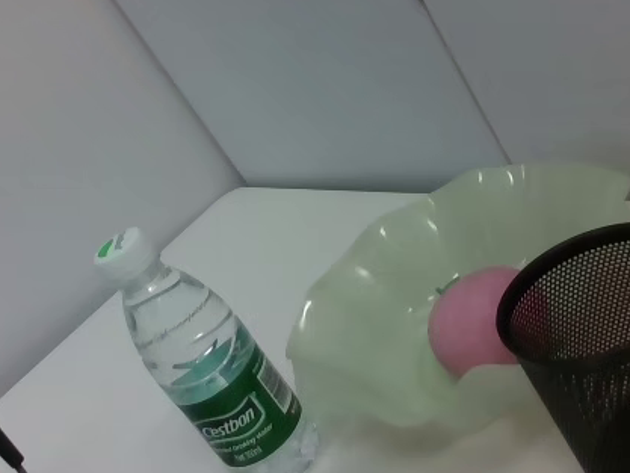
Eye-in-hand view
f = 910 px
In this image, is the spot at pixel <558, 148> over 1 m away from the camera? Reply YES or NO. NO
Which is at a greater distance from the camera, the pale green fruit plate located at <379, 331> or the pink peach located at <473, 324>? pale green fruit plate
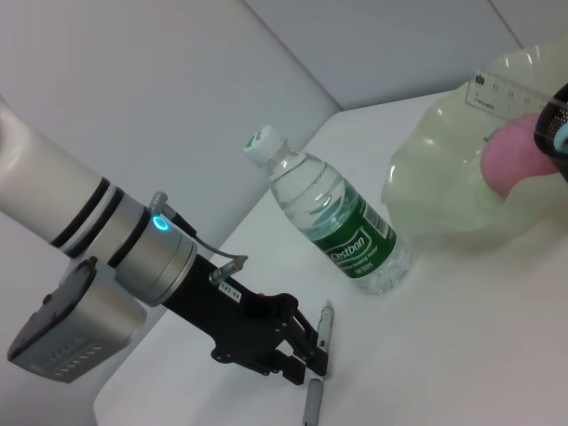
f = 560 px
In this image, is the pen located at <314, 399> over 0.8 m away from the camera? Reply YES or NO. NO
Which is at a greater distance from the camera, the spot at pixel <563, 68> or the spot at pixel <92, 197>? spot at pixel <563, 68>
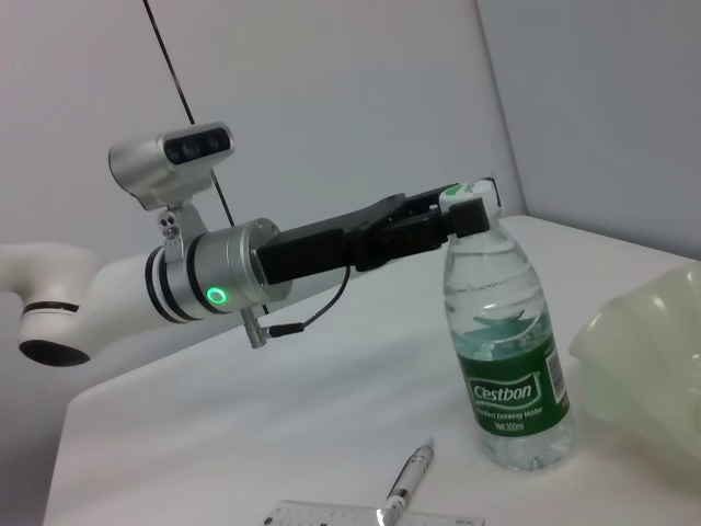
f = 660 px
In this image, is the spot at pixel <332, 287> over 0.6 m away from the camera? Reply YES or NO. YES
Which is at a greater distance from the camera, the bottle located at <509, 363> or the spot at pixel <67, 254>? spot at pixel <67, 254>
